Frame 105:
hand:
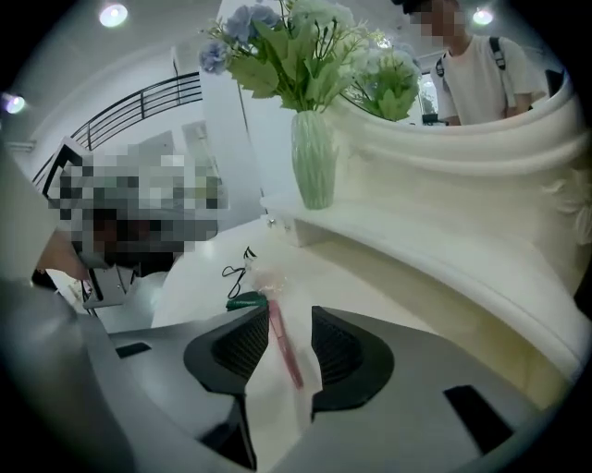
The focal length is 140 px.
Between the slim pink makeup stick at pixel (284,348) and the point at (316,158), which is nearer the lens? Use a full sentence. Out of the point at (316,158) and the slim pink makeup stick at pixel (284,348), closest to the camera is the slim pink makeup stick at pixel (284,348).
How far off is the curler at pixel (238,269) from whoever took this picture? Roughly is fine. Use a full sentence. In camera coordinates, the curler at pixel (238,269) has a depth of 248 millimeters.
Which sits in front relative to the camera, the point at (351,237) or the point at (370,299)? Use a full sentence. In the depth comparison of the point at (351,237) and the point at (370,299), the closer one is the point at (351,237).
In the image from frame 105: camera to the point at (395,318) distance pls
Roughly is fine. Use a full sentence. From the lens, the point at (395,318) is about 118 millimeters away.
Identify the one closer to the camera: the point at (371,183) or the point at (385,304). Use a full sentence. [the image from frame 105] The point at (371,183) and the point at (385,304) differ in depth, and the closer of them is the point at (385,304).
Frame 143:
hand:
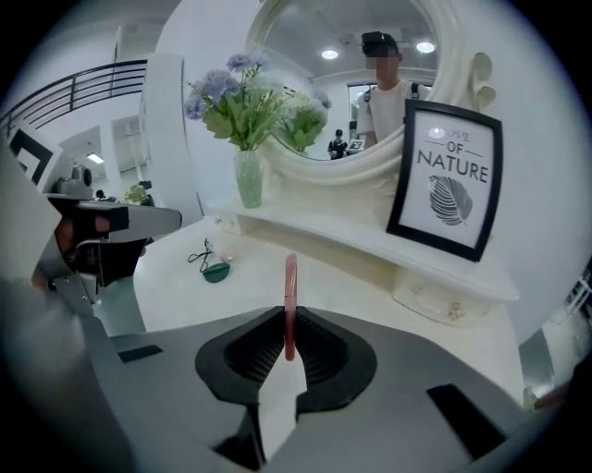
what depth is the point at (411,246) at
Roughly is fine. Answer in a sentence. The distance between the camera and the point at (411,246) comes out to 159 millimeters.
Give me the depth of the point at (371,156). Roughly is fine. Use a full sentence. The point at (371,156) appears at a camera distance of 201 millimeters.
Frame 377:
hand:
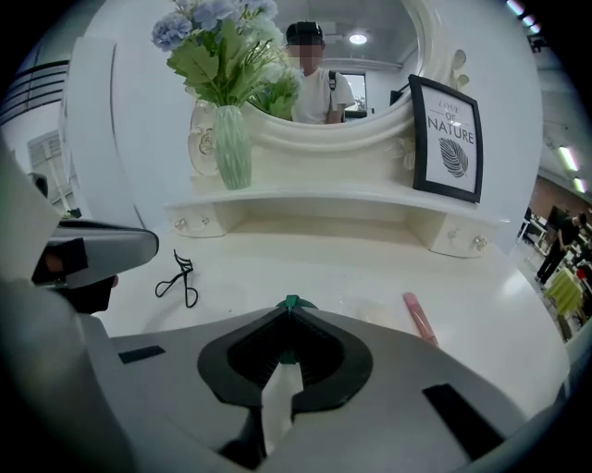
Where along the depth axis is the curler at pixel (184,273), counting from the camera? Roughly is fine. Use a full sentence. Relative to the camera, the curler at pixel (184,273) sits at a depth of 166 millimeters.
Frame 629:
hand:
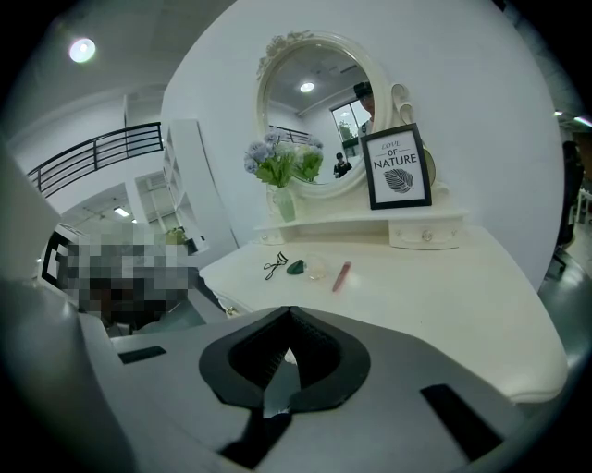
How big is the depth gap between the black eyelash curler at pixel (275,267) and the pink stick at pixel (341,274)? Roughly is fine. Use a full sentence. From the camera, the black eyelash curler at pixel (275,267) is more distant than the pink stick at pixel (341,274) by 125 millimeters.
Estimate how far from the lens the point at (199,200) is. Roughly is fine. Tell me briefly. The depth of the point at (199,200) is 967 millimeters.
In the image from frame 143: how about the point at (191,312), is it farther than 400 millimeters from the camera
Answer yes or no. No
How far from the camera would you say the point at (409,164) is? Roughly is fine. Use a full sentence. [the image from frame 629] From the lens, the point at (409,164) is about 258 millimeters away.
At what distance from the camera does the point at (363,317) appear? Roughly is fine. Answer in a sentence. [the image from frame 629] The distance between the camera and the point at (363,317) comes out to 173 millimeters.
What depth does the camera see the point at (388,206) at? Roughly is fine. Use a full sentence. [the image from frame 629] Measured from the camera, the point at (388,206) is 314 millimeters away.
